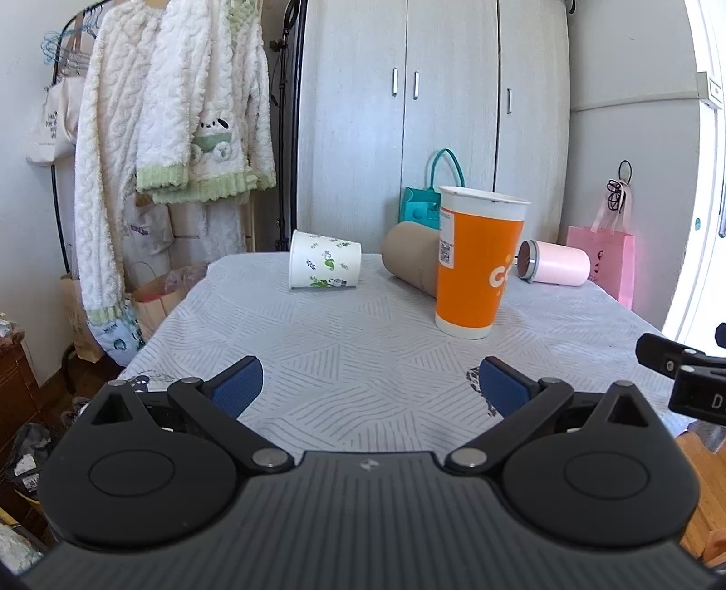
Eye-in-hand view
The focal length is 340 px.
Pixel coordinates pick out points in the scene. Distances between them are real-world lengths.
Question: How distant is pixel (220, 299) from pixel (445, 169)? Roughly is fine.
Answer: Looks like 94 centimeters.

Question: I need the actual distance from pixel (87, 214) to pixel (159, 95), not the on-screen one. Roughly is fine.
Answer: That's roughly 35 centimeters.

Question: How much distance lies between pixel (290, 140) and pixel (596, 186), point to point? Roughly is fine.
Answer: About 110 centimeters, straight-line.

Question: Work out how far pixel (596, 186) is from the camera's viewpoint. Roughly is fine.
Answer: 100 centimeters from the camera.

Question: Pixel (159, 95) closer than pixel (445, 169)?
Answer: Yes.

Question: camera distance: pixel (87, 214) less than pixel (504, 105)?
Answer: Yes.

